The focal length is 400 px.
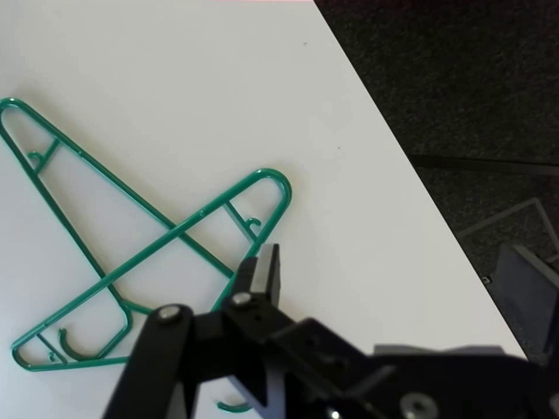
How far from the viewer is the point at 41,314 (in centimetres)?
49.2

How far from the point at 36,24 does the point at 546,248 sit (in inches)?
49.65

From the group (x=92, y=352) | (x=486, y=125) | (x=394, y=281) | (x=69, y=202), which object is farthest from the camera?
(x=486, y=125)

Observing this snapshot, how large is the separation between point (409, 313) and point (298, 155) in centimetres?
20.4

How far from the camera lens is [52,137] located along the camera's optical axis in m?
0.409

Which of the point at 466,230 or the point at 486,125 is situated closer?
the point at 486,125

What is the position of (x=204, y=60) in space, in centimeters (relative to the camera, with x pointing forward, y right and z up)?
(35.9, -6.6, 13.3)

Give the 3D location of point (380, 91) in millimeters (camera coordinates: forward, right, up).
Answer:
(1030, 266, 312)

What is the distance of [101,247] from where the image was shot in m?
0.445

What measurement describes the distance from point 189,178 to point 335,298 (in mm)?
195

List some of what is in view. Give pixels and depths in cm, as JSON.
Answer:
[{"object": "white table", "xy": [173, 64], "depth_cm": 36.5}]

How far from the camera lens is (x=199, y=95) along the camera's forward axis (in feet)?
1.215

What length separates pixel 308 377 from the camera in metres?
0.083

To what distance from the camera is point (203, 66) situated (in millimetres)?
361

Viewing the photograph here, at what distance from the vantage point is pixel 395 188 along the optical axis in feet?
1.213

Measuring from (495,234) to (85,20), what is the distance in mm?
1118

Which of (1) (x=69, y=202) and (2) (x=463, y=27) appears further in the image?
(2) (x=463, y=27)

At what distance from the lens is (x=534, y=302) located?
0.125 m
